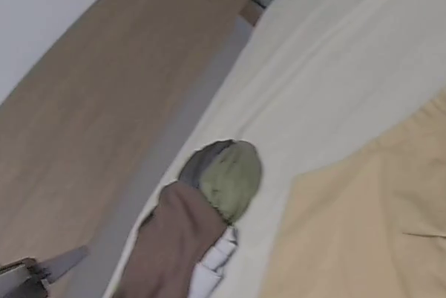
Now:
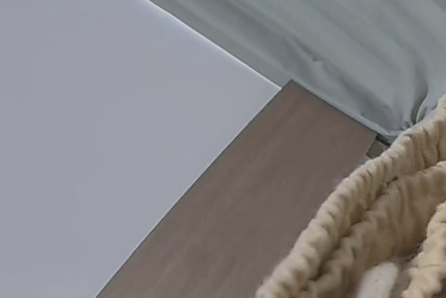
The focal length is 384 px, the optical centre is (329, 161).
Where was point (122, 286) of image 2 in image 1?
out of view
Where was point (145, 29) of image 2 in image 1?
out of view
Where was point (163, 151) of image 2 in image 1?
[36, 1]
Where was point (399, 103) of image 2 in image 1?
out of view
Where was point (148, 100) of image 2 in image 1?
out of view
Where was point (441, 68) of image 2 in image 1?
out of view
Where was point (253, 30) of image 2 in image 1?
out of view
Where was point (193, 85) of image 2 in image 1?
out of view
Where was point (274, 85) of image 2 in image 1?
out of view
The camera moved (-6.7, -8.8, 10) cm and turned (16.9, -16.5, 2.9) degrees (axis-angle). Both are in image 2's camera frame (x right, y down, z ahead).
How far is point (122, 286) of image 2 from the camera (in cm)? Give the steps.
Match in image 1: out of view, so can't triangulate
Depth ≈ 87.3 cm
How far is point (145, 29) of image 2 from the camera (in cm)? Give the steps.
Match in image 1: out of view, so can't triangulate
Depth ≈ 137.4 cm
